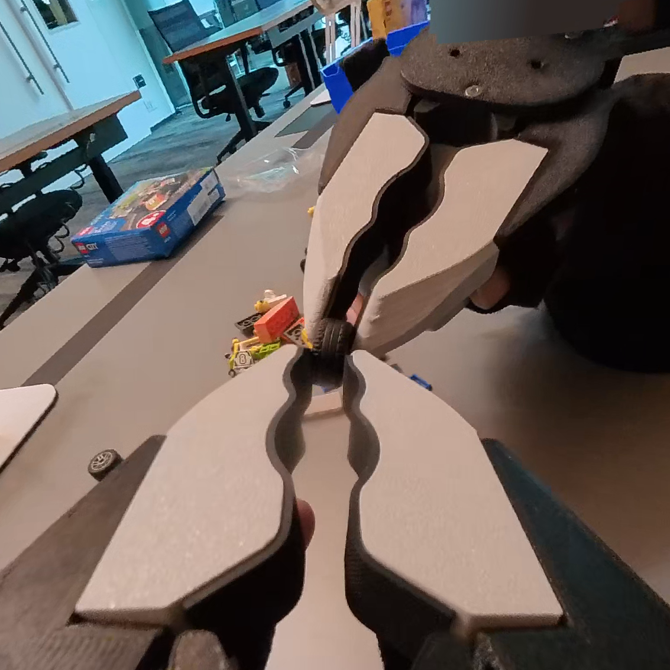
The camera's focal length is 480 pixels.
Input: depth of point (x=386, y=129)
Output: 183 millimeters.
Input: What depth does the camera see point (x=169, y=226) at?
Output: 590 millimeters.
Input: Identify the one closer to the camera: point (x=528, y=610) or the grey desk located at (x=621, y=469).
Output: Point (x=528, y=610).
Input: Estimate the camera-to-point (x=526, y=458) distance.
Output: 227 millimeters.
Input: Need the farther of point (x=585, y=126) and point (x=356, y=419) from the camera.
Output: Point (x=585, y=126).
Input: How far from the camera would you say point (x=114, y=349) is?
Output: 441 millimeters.
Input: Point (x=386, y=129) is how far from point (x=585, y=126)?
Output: 66 millimeters.
